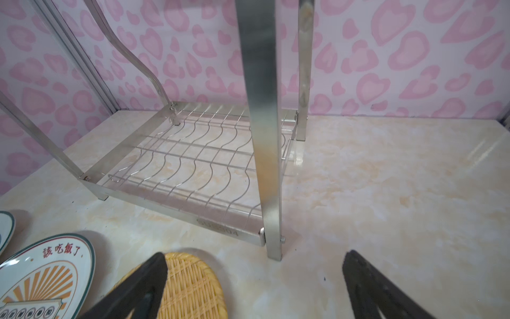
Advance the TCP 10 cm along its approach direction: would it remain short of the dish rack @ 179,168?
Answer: yes
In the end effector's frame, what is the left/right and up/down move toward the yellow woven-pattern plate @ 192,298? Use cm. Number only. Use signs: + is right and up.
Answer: [-8.1, -16.7]
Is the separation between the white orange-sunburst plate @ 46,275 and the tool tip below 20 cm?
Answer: no
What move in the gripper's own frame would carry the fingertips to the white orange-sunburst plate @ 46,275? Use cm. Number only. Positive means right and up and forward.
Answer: [-33.2, -19.3, 11.3]
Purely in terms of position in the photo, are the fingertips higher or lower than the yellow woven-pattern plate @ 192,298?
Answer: higher
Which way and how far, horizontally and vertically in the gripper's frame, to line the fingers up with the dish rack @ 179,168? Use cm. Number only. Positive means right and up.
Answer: [-17.7, -11.8]
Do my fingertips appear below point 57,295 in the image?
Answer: no
